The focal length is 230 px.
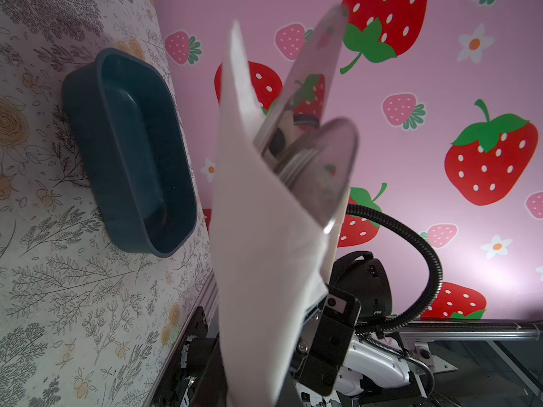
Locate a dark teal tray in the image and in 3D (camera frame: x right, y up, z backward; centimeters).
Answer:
(131, 150), at (-22.3, 7.7, -34.1)

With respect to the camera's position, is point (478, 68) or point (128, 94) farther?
point (478, 68)

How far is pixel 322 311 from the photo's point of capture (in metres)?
0.175

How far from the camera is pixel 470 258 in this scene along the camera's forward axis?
66.0 cm

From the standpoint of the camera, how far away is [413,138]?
0.579 metres

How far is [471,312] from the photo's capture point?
716 millimetres

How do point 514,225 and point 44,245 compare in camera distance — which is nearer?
point 44,245

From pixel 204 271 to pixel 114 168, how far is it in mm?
384

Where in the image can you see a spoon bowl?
[325, 165]

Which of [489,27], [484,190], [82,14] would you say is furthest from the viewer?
[484,190]

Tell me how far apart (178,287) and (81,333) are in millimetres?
211

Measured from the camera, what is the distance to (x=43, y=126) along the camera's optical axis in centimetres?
21.5

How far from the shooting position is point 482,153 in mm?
579

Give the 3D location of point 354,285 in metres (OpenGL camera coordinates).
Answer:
(0.083, -0.079, -0.241)

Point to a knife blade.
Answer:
(311, 70)

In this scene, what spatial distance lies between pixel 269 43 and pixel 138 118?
349 millimetres

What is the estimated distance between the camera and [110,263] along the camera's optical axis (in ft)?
0.912

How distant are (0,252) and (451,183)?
0.792m

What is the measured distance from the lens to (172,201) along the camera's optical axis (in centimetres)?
40.5

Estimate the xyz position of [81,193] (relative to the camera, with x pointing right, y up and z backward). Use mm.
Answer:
(-227, 12, -249)
